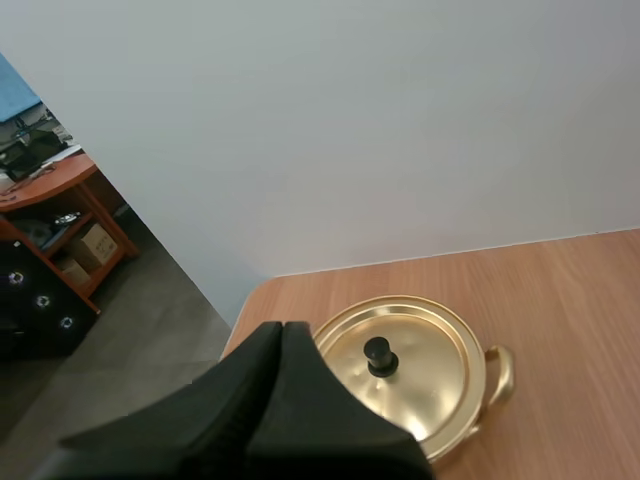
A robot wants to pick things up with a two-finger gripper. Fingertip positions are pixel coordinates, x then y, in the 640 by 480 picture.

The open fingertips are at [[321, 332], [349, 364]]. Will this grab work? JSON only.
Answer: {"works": false, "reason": "misses"}

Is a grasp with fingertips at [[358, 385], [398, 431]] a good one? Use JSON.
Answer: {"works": false, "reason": "misses"}

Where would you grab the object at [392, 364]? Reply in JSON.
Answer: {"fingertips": [[359, 372], [406, 355]]}

